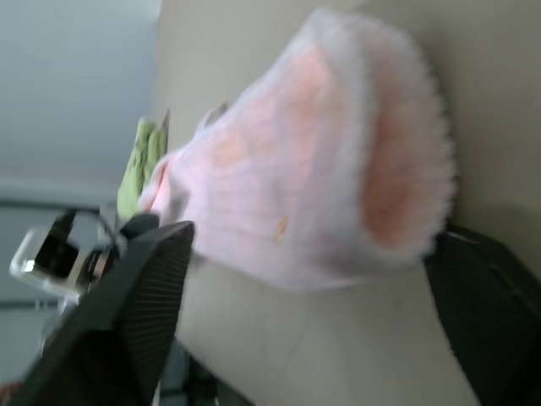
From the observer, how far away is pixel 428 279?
0.080 meters

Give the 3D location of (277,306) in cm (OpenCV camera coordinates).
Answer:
(0.5, 5.2, 16.7)

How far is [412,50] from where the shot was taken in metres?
0.088

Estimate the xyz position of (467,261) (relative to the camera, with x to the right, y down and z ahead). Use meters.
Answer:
(0.044, 0.013, 0.072)

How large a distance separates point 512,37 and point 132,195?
1.814 feet

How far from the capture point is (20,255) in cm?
31.3

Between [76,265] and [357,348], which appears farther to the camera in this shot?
[76,265]

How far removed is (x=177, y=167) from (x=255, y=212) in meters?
0.140

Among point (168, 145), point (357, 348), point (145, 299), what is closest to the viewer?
point (145, 299)

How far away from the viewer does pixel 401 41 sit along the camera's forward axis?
0.089m

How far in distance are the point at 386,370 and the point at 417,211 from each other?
57 mm

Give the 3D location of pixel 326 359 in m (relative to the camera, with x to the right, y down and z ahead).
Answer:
(0.024, 0.064, 0.134)

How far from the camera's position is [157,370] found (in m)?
0.074

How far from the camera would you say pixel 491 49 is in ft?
0.272

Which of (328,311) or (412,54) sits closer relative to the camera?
(412,54)

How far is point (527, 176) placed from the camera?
0.075 meters

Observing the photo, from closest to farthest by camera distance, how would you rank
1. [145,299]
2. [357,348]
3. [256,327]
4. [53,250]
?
[145,299]
[357,348]
[256,327]
[53,250]

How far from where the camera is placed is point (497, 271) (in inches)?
2.58

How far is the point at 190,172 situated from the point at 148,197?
0.550ft

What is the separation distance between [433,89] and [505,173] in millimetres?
27

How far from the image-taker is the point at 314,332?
0.142m

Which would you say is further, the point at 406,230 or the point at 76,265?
the point at 76,265
